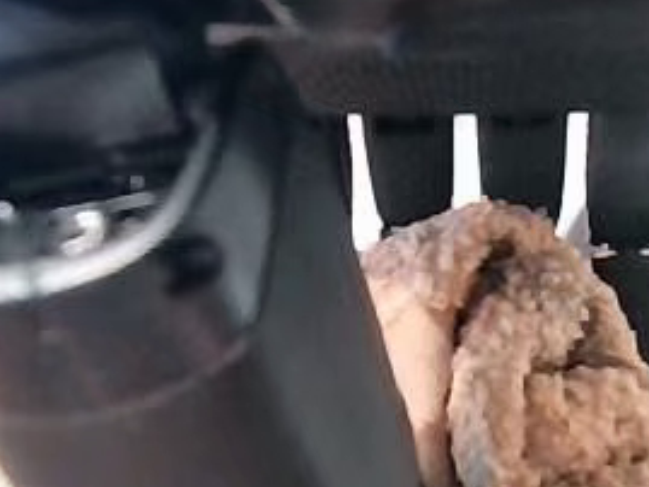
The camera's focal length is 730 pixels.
**From this vantage point, how far off is pixel 196,133 in cm? Tell me briefly.**
Maybe 6.2 centimeters.

**At what distance from the camera does pixel 421,100 appear in cm? Tell me briefly.**
7.1 centimeters.

**Identify whichever of pixel 136,247 and pixel 642,194 lies farther from the camera. Tell me briefly.**
I think pixel 642,194.

**Depth reading at pixel 399,107 in cm? Tell me briefly.**
The camera is 7.4 centimeters from pixel 399,107.

**Please give distance of pixel 421,100 from pixel 196,133. Give it in cm. Tell me briefly.**
2.2 centimeters

**what is distance of pixel 6,456 to the camera
Give it in cm. Tell me briefly.**
Somewhere near 6.8 centimeters.

**Report the depth value at pixel 302,251. Give it in cm. Tell me briefly.**
It's 6.7 centimeters away.

